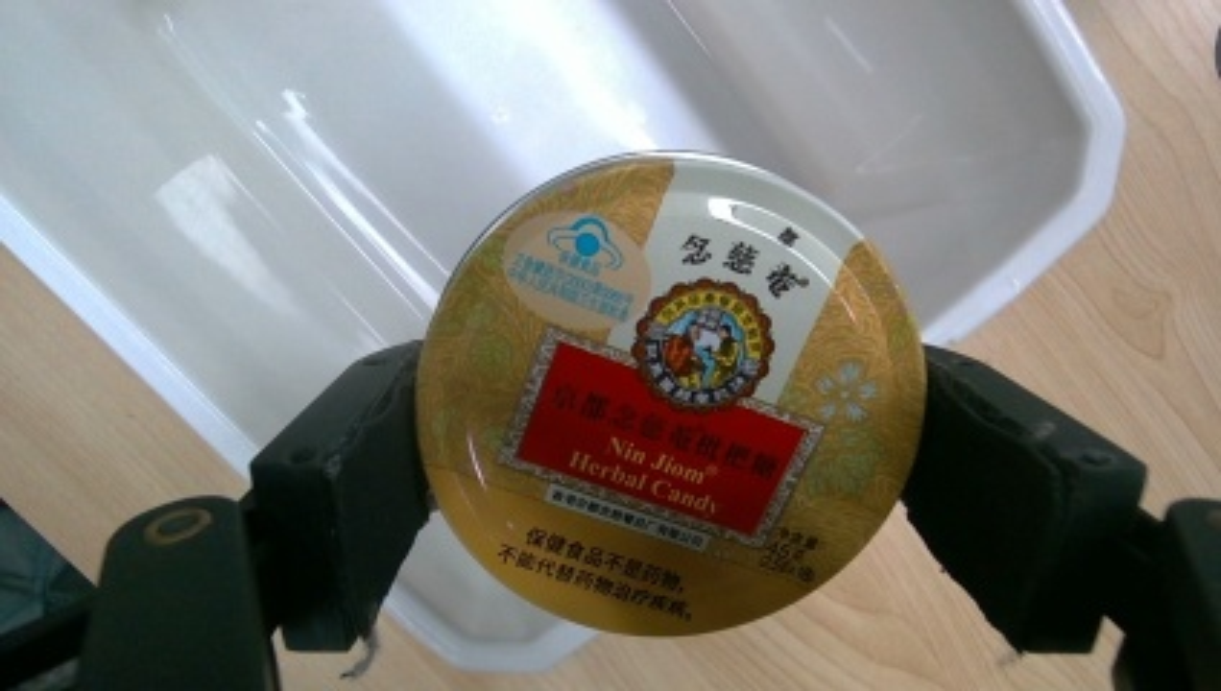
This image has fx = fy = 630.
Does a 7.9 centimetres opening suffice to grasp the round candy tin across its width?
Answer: Yes
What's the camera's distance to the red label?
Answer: 7.5 centimetres
